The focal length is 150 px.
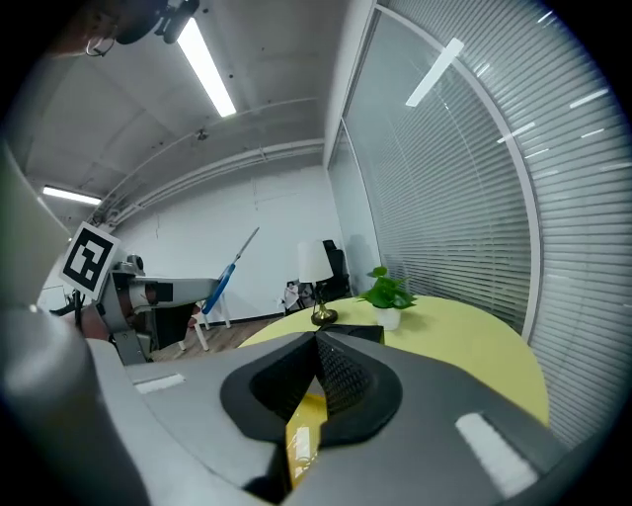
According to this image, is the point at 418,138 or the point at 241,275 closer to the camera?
the point at 418,138

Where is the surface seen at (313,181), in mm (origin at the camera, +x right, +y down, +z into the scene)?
(-45, -1357, 2574)

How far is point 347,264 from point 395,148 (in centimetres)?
189.5

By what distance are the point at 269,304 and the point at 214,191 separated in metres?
2.447

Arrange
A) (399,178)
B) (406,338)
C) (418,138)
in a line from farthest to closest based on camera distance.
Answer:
(399,178)
(418,138)
(406,338)

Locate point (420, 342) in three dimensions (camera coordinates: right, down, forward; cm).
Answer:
(32.0, 26.8, 36.5)

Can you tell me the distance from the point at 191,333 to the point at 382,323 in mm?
3356

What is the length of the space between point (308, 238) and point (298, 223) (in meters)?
0.314

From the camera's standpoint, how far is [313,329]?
2.027 feet

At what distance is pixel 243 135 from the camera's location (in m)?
2.094

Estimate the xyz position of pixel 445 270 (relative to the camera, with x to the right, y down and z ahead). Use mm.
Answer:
(643, 75, 600)

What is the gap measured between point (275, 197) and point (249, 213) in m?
0.557

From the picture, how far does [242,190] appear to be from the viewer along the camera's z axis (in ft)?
8.257

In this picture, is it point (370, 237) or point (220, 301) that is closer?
point (370, 237)

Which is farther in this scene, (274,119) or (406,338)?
(274,119)

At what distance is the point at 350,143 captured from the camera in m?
1.254

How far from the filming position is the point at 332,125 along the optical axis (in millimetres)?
1514

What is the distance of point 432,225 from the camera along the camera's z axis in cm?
64.4

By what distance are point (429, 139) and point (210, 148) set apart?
3.340 metres

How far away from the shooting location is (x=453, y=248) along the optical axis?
0.536 meters

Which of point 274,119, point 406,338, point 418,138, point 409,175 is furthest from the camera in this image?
point 274,119

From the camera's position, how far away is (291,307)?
7.964ft

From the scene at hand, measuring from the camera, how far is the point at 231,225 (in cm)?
250.5
